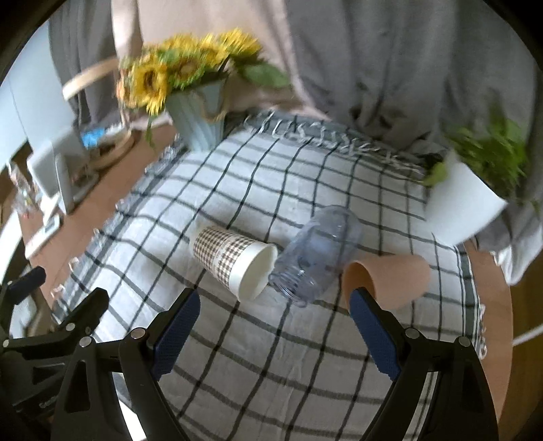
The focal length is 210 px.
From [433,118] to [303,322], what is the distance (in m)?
0.445

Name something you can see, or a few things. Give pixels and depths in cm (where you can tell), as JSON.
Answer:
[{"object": "tan cup", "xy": [390, 279], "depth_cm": 19.3}, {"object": "green plant", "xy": [461, 200]}, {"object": "checked cloth", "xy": [271, 356], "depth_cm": 20.9}, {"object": "clear plastic cup", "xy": [317, 255]}, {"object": "checked paper cup", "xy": [234, 263], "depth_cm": 20.8}]

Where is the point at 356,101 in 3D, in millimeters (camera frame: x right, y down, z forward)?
(175, -277, 353)

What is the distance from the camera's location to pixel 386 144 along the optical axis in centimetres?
39.6

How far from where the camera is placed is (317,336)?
223mm

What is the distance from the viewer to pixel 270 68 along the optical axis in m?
0.324

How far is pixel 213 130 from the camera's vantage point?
0.407m

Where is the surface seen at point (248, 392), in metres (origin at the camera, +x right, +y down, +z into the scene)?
(-0.029, 0.178, 0.183)

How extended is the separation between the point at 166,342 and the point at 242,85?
50.1 cm

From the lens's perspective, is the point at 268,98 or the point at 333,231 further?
the point at 268,98

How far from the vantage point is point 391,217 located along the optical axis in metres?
0.331

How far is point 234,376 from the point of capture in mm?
193

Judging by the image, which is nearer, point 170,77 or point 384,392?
point 384,392

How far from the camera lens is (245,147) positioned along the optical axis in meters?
0.439

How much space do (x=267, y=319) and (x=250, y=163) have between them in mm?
298

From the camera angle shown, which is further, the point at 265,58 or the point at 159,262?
the point at 265,58

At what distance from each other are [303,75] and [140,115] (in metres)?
0.565

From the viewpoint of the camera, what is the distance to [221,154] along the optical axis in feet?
1.384
